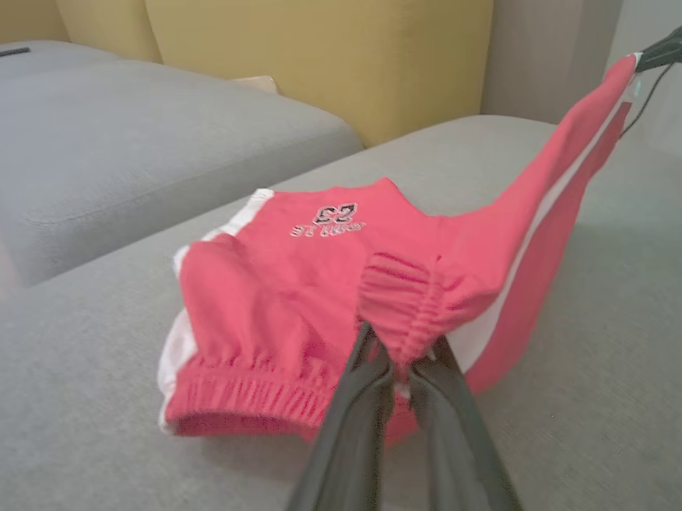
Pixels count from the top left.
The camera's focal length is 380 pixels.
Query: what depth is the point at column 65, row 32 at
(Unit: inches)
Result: Estimated at 88.0 inches.
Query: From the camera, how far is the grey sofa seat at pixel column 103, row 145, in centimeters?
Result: About 62.4 centimeters.
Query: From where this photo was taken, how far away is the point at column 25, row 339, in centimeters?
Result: Maybe 26.9 centimeters.
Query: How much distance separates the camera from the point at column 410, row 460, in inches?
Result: Somewhere near 6.6 inches.
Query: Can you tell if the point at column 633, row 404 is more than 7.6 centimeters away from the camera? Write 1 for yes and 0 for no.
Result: 1
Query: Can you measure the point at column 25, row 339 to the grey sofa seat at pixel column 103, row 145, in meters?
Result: Around 0.441 meters, point to point.
